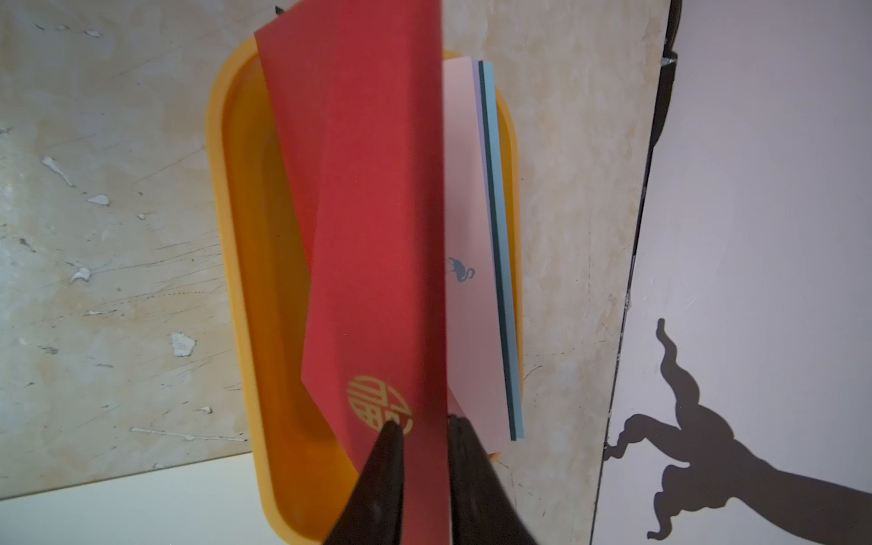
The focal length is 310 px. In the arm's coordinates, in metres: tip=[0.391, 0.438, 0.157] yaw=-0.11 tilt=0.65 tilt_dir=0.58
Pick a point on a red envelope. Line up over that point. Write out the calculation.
Red envelope: at (368, 213)
Where the gripper would land: (427, 436)
Offset right in the picture: about -0.019 m
Offset up in the picture: about 0.063 m
Picture right, in the arm's axes = (cos(yaw), sin(yaw)) = (cos(-0.11), sin(-0.11)) = (0.994, -0.110)
Picture up, in the arm's axes = (-sin(yaw), cos(yaw)) = (0.110, 0.994)
Move = offset right * picture right + offset up * picture up = -0.019 * (0.994, -0.110) + 0.063 * (0.110, 0.994) = (-0.012, 0.065) m
New position = tip + move = (0.391, 0.438) + (-0.012, 0.065) = (0.379, 0.503) m
Length of the move = sqrt((-0.012)^2 + 0.065^2) = 0.066 m
Lined up before moving (within 0.02 m)? 0.066 >= 0.02, so no
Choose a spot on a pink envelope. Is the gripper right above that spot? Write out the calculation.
Pink envelope: at (467, 282)
Where the gripper would land: (427, 436)
Offset right in the picture: about 0.063 m
Offset up in the picture: about 0.034 m
Picture right, in the arm's axes = (cos(yaw), sin(yaw)) = (cos(-0.11), sin(-0.11)) = (0.994, -0.110)
Picture up, in the arm's axes = (-sin(yaw), cos(yaw)) = (0.110, 0.994)
Move = offset right * picture right + offset up * picture up = 0.063 * (0.994, -0.110) + 0.034 * (0.110, 0.994) = (0.066, 0.027) m
New position = tip + move = (0.391, 0.438) + (0.066, 0.027) = (0.457, 0.465) m
Length of the move = sqrt(0.066^2 + 0.027^2) = 0.071 m
Lined up (within 0.02 m)? 0.071 >= 0.02, so no
